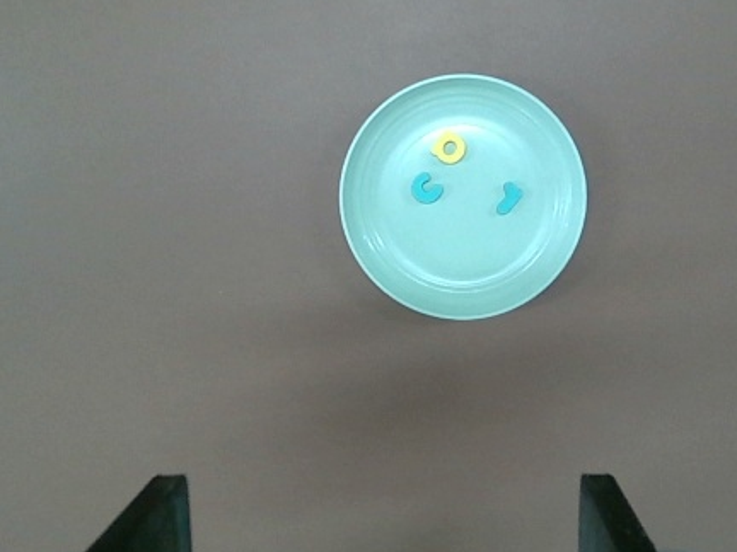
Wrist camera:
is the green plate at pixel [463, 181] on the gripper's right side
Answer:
Yes
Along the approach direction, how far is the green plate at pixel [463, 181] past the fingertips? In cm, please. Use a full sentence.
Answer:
The approach-axis offset between the TCP and the green plate at pixel [463, 181] is 39cm.
